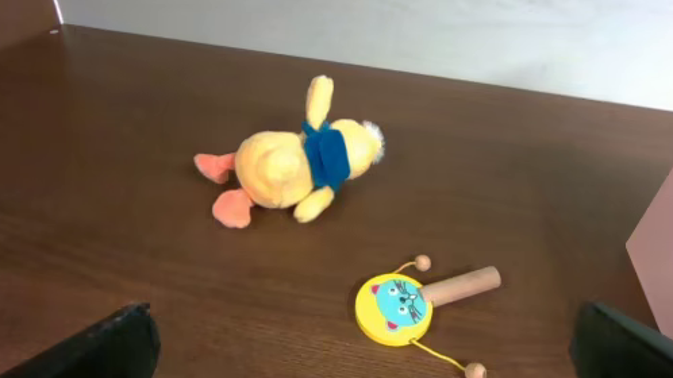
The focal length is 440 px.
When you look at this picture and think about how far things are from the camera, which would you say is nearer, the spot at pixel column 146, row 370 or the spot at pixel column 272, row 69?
the spot at pixel column 146, row 370

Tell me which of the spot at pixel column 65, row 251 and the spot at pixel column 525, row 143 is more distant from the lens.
the spot at pixel column 525, row 143

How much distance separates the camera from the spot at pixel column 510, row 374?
approximately 258 mm

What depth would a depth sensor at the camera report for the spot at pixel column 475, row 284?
approximately 297 mm

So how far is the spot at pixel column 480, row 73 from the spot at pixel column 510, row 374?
approximately 430 mm

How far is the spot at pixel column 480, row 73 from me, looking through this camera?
approximately 581 mm

